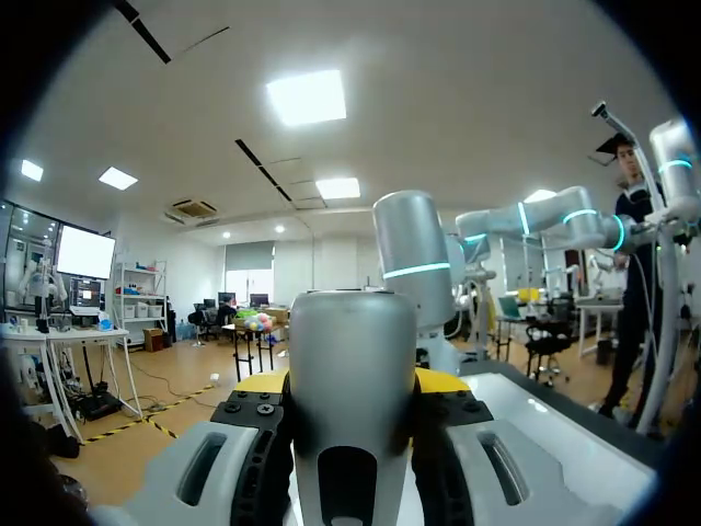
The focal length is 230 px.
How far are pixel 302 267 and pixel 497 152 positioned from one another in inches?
168.57

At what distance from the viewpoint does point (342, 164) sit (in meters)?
2.71

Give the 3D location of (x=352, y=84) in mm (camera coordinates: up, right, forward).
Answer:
(1504, -31, 1426)

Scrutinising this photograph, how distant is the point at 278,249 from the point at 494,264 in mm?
5105

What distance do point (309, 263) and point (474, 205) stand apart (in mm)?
3636

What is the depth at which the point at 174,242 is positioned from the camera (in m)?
3.96

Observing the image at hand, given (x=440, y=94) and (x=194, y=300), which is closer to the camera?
(x=440, y=94)

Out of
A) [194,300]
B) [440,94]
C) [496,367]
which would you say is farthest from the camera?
[194,300]

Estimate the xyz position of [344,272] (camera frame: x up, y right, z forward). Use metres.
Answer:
(-0.024, -0.246, 4.960)

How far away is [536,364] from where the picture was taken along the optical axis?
6.542 ft

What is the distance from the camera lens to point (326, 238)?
5068 millimetres

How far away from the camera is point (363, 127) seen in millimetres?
2006

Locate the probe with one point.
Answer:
(351, 404)

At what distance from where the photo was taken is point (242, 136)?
1.87 m

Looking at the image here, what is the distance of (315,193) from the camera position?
3.50 m

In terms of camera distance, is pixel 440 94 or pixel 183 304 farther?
pixel 183 304

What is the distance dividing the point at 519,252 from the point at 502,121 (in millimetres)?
4036

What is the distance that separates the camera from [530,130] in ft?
5.33
